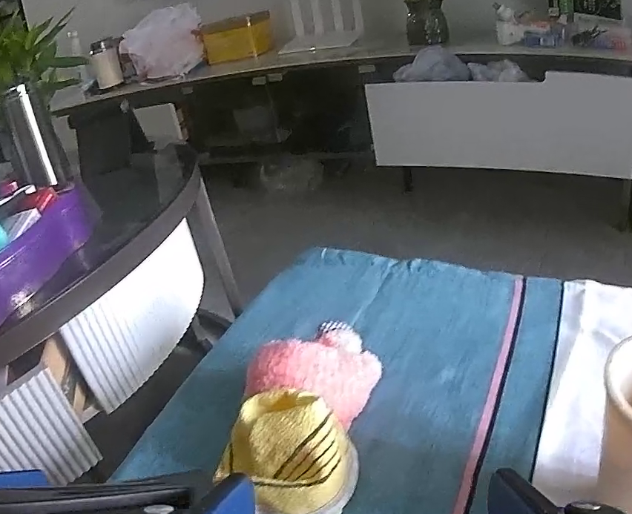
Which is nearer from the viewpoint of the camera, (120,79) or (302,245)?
(302,245)

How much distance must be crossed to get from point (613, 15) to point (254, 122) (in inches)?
38.51

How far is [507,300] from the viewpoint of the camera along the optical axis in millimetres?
433

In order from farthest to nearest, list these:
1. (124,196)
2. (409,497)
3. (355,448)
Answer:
1. (124,196)
2. (355,448)
3. (409,497)

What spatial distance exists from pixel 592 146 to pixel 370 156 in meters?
0.538

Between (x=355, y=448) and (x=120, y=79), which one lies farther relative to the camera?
(x=120, y=79)

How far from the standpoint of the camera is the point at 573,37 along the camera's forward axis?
3.606 feet

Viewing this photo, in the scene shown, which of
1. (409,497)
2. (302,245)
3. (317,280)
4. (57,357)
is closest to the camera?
(409,497)

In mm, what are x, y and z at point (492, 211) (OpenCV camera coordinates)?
(439, -124, 1348)

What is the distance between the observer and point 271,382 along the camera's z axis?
1.093 feet

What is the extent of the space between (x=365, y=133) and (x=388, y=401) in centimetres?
106.6

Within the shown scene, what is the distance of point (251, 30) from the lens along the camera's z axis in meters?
1.487

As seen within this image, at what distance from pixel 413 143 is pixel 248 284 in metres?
0.489

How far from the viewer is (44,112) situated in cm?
73.3

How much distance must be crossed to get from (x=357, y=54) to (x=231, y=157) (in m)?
0.486

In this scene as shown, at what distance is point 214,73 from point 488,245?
0.845 meters

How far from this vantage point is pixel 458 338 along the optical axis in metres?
0.411

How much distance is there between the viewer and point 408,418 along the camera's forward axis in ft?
1.150

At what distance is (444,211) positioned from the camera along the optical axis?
4.554ft

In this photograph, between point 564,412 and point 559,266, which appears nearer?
point 564,412

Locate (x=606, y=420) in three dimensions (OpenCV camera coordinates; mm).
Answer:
(127, 68, 211)

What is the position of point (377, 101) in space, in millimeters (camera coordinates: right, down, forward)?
(126, -340, 1169)

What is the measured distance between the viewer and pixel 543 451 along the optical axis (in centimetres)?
29.9
